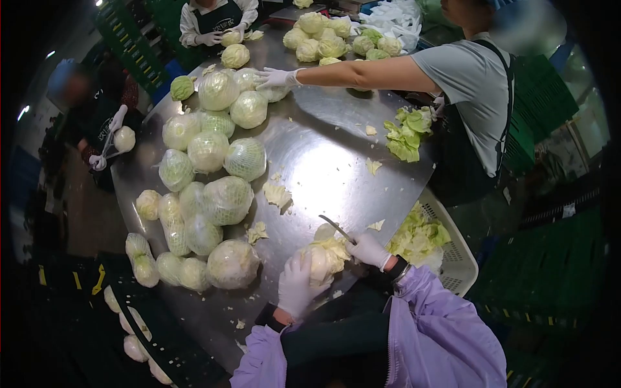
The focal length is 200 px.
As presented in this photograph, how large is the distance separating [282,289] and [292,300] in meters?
0.036

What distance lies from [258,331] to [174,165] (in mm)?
487

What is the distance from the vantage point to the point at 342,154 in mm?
631

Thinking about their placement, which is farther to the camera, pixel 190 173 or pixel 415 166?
pixel 415 166

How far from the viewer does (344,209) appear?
58.5 cm

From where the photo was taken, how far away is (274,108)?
0.703 meters

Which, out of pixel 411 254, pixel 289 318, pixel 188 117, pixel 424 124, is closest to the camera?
pixel 289 318

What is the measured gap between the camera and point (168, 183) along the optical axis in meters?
0.473

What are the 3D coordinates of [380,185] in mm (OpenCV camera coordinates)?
(210, -19, 596)

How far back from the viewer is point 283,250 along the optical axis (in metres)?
0.555

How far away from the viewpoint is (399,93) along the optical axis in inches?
28.02

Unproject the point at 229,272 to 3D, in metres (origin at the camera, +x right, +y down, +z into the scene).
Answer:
(-0.203, 0.196, 0.423)

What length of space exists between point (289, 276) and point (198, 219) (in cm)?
29.3

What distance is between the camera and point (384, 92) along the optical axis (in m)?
0.715

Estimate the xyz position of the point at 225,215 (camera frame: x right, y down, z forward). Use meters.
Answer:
(-0.231, 0.063, 0.484)

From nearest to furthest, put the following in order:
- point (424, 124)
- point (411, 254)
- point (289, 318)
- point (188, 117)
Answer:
point (289, 318)
point (188, 117)
point (424, 124)
point (411, 254)

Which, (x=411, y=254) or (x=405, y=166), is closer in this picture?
(x=405, y=166)

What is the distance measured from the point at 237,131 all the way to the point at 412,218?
2.845ft

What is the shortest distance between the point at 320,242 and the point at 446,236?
27.80 inches

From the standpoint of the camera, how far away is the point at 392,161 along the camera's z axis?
0.613 m

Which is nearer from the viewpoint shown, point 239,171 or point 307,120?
point 239,171

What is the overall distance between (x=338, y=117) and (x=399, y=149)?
242 millimetres

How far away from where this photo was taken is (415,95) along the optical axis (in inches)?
24.95
